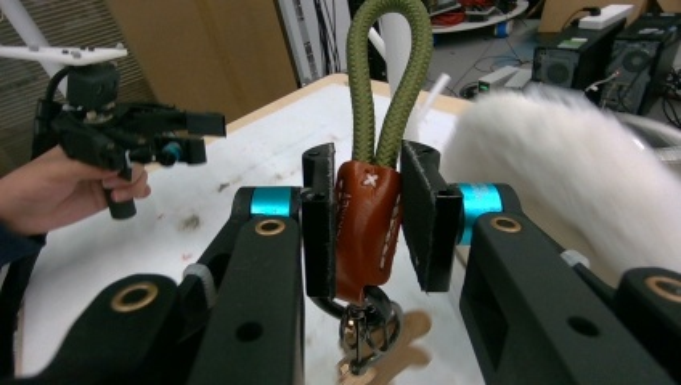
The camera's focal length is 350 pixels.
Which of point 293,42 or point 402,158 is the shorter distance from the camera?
point 402,158

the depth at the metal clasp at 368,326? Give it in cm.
11.4

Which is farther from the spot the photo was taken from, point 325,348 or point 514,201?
point 325,348

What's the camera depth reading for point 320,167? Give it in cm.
9.7

